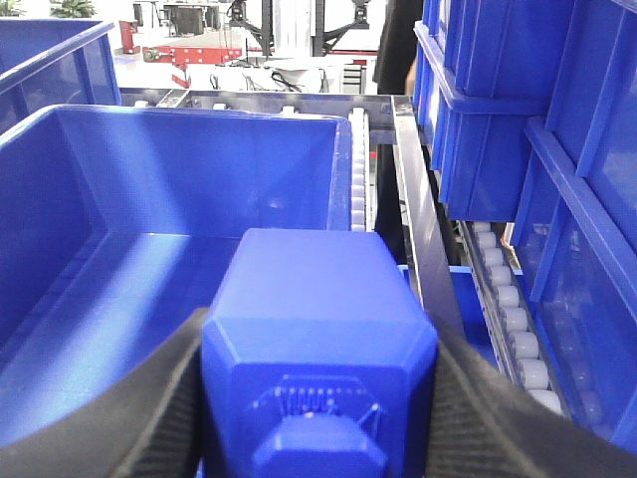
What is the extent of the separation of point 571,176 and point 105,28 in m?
0.811

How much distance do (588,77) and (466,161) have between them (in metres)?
0.184

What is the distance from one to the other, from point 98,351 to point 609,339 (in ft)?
1.493

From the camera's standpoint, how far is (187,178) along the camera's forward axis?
0.597 metres

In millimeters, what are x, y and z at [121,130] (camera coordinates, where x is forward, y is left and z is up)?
(567, 225, 105)

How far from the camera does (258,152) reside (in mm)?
573

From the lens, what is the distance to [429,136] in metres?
0.857

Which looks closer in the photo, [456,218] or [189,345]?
[189,345]

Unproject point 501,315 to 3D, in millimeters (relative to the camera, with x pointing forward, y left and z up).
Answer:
(558, -206, -105)

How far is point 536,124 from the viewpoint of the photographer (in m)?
0.554

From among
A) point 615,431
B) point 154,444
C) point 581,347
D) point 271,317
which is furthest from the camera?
point 581,347

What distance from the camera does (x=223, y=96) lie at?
3.486 feet

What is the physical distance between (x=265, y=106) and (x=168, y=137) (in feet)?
1.692

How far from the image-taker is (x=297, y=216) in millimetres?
618

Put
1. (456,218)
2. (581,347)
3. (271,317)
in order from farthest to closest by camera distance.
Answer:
(456,218) > (581,347) > (271,317)

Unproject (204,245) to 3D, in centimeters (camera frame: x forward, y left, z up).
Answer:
(62.7, 14.5, -2.9)

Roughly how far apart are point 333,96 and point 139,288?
65.5cm

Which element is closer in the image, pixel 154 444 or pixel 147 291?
pixel 154 444

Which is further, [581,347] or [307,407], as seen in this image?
[581,347]

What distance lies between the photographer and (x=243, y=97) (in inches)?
41.65

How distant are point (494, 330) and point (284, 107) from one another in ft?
2.227

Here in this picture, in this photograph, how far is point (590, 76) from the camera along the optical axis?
1.498ft

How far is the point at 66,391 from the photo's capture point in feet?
1.461
